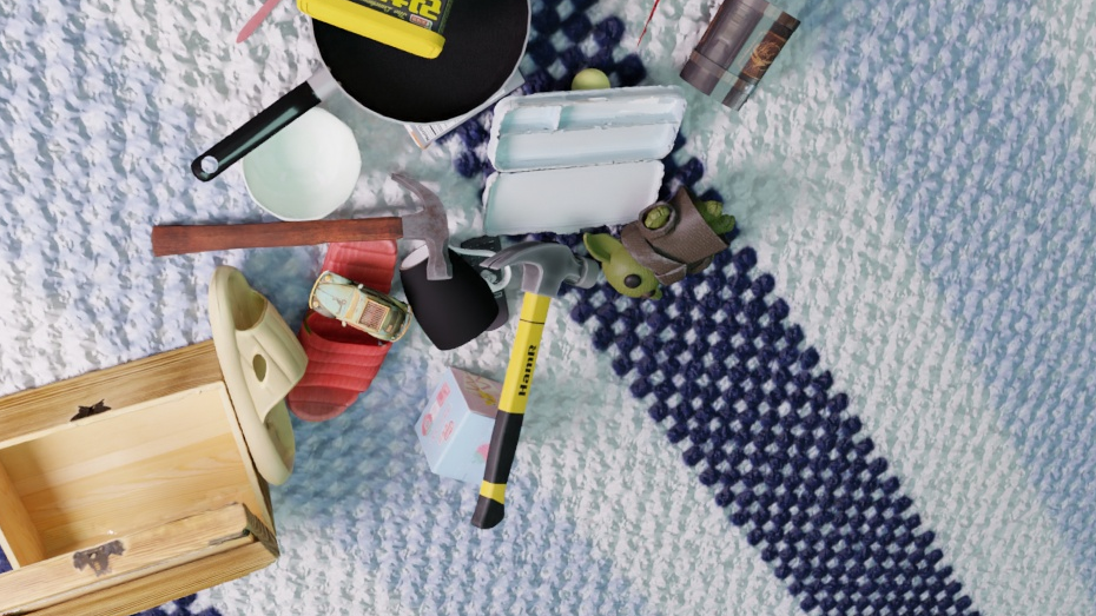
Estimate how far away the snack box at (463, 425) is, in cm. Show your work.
Opposite edges: (467, 370), (443, 476)
True span: about 12.7 cm
Span in pixels = sqrt((467 - 443)^2 + (476 - 370)^2) = 109 px
Focal length: about 1080 px
Depth = focal length * true span / span in pixels = 1080 * 12.7 / 109 = 125.8 cm
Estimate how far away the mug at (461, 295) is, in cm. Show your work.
Opposite edges: (423, 258), (466, 343)
True span: about 10.4 cm
Span in pixels = sqrt((466 - 423)^2 + (343 - 258)^2) = 95 px
Depth = focal length * true span / span in pixels = 1080 * 10.4 / 95 = 118.2 cm
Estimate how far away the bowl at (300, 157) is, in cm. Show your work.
Opposite edges: (257, 205), (354, 136)
True span: about 11.8 cm
Span in pixels = sqrt((354 - 257)^2 + (205 - 136)^2) = 119 px
Depth = focal length * true span / span in pixels = 1080 * 11.8 / 119 = 107.1 cm
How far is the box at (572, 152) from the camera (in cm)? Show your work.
Opposite edges: (487, 149), (672, 149)
True span: about 19.8 cm
Span in pixels = 672 - 487 = 185 px
Depth = focal length * true span / span in pixels = 1080 * 19.8 / 185 = 115.6 cm
